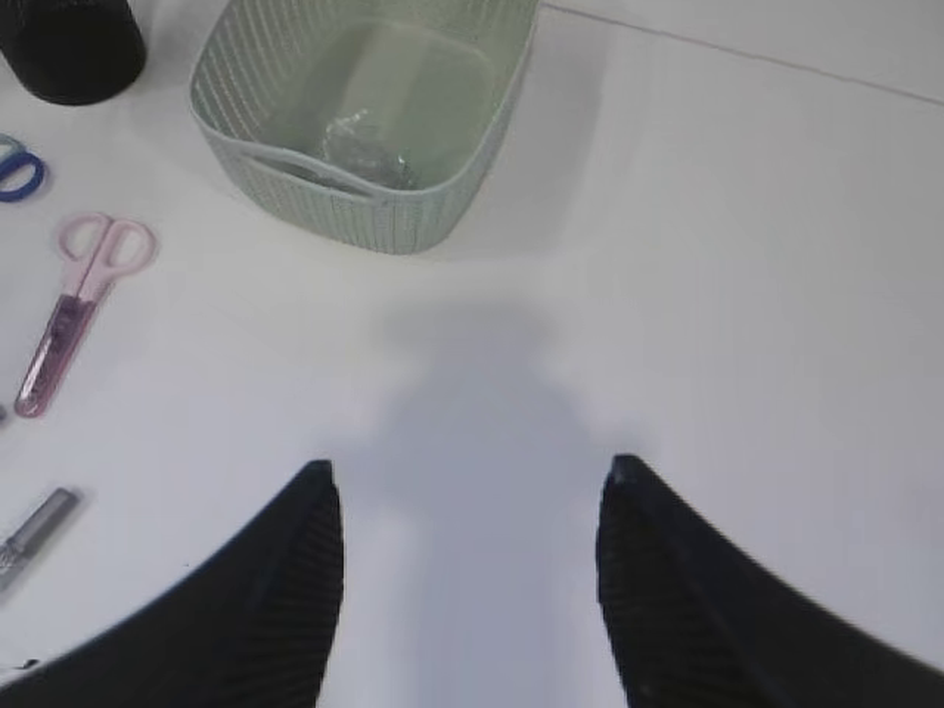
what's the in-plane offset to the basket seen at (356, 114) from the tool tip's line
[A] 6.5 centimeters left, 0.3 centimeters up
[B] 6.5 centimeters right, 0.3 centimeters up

A

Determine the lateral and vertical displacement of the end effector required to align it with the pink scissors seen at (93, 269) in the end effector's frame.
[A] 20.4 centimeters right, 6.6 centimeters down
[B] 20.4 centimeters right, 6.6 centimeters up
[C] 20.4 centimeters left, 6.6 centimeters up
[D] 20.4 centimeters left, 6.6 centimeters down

D

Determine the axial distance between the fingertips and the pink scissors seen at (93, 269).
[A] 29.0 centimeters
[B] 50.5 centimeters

A

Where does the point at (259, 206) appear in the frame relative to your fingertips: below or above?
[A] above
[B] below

A

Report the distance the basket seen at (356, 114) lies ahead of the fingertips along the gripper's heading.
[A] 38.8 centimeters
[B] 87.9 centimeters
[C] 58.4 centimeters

A

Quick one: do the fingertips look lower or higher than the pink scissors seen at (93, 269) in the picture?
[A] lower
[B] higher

A

